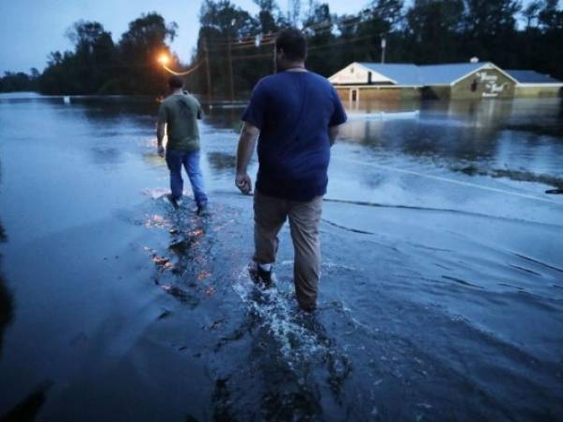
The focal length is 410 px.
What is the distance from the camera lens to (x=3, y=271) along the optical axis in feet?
13.3

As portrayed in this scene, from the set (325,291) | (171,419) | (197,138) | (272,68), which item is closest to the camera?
(171,419)

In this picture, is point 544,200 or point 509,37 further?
point 509,37

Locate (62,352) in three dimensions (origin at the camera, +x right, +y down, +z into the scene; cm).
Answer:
(-151, 98, 280)

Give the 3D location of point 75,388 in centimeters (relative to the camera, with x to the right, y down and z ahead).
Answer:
(-125, 108, 246)

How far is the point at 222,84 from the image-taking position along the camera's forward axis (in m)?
64.4

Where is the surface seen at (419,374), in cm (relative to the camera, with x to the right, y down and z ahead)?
(88, 105, 259)

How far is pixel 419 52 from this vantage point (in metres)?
69.7

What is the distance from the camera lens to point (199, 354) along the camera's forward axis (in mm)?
2769

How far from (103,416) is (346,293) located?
2.12m

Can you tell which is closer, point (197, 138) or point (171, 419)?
point (171, 419)

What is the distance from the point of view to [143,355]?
2778 millimetres

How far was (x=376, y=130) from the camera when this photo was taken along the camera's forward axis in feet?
56.8

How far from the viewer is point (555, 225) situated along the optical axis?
5504 mm

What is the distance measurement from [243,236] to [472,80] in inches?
1880

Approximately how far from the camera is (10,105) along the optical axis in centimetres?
4115

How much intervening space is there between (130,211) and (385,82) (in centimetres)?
4166

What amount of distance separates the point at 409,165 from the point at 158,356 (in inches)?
325

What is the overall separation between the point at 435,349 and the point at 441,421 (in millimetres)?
675

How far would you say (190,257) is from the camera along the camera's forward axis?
4.44 metres

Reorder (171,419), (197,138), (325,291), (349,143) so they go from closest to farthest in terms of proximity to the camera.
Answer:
(171,419) < (325,291) < (197,138) < (349,143)

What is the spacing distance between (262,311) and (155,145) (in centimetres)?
1089
